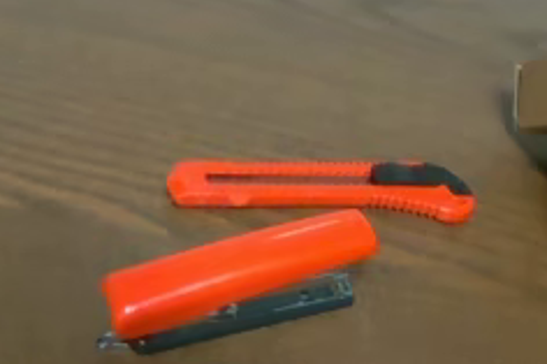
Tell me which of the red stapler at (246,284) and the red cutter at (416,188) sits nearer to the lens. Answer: The red stapler is closer to the camera.
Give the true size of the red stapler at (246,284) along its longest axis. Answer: Around 99mm, longest side.
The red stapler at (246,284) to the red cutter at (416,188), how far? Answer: I'd say 121mm.
